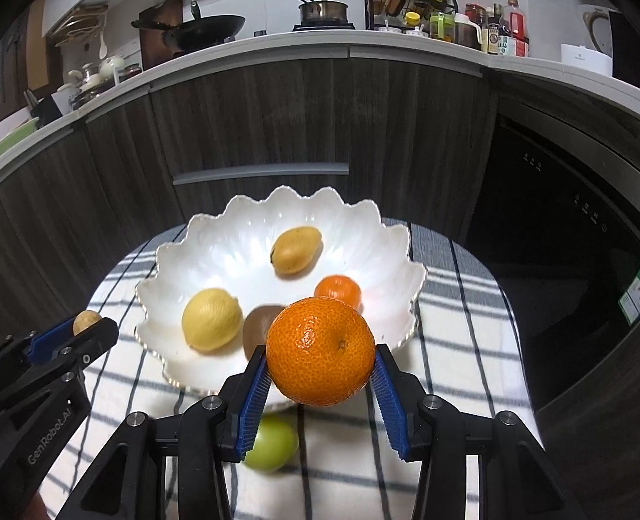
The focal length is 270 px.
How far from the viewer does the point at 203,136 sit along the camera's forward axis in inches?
27.27

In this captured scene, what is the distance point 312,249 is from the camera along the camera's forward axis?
31.3 centimetres

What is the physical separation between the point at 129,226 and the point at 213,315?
102.6cm

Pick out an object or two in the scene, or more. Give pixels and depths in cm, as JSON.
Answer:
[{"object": "green fruit", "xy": [271, 443], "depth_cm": 14.7}, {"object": "lemon", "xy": [211, 320], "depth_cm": 21.5}]

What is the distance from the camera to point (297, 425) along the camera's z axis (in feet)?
0.633

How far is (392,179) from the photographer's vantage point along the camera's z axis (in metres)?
0.747

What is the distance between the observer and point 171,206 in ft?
2.824

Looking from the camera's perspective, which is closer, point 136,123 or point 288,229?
point 288,229

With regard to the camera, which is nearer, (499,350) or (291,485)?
(291,485)

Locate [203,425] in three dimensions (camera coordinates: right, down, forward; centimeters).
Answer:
(-3.2, 4.4, 5.7)

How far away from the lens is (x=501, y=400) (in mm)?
186

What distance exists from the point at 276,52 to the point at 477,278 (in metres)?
0.675

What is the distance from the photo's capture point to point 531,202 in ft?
1.436

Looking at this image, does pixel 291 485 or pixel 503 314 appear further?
pixel 503 314

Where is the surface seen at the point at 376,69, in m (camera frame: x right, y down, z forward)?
(0.138, -0.482, 0.542)

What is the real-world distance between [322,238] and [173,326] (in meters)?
0.207

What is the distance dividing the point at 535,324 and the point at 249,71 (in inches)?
37.17

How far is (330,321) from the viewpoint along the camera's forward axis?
0.326 feet
